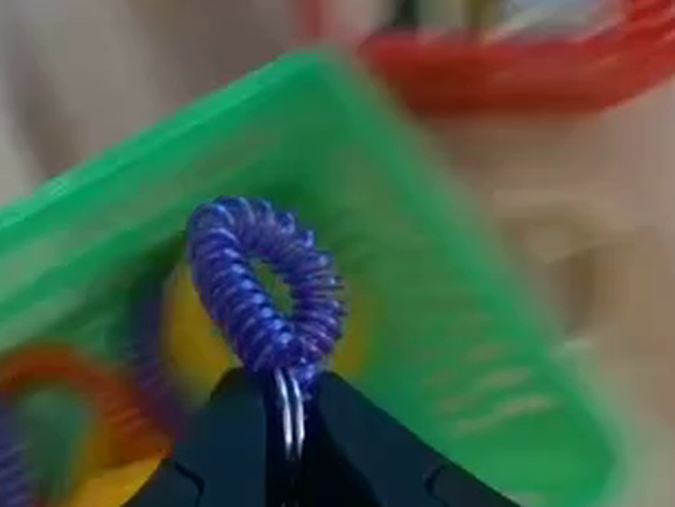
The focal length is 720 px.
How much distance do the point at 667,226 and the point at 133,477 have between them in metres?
0.17

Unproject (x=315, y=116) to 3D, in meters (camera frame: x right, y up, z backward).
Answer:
(-0.006, 0.033, -0.175)

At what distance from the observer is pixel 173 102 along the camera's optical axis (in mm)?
221

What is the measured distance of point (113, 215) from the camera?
0.543 feet

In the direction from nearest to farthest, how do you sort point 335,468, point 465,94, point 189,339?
point 335,468
point 189,339
point 465,94

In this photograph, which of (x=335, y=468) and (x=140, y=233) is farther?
(x=140, y=233)

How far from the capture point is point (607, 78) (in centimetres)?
20.7

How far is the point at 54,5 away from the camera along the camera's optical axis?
227 mm

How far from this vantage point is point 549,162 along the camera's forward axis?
0.766ft

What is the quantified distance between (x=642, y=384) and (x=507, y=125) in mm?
86

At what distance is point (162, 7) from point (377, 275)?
11.8 centimetres

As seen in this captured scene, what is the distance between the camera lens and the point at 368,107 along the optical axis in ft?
0.54

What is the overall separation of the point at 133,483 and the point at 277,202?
8.6 cm

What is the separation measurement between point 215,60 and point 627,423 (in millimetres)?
161

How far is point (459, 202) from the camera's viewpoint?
0.735ft

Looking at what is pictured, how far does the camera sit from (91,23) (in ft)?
0.74

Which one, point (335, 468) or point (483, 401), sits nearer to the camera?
point (335, 468)

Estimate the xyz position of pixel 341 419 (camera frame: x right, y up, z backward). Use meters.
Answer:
(0.000, -0.020, -0.087)

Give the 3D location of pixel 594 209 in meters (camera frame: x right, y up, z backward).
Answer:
(0.076, 0.013, -0.230)

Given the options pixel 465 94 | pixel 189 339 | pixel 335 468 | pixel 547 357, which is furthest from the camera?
pixel 465 94

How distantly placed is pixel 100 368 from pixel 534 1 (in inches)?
5.96

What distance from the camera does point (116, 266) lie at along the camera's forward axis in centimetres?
18.3
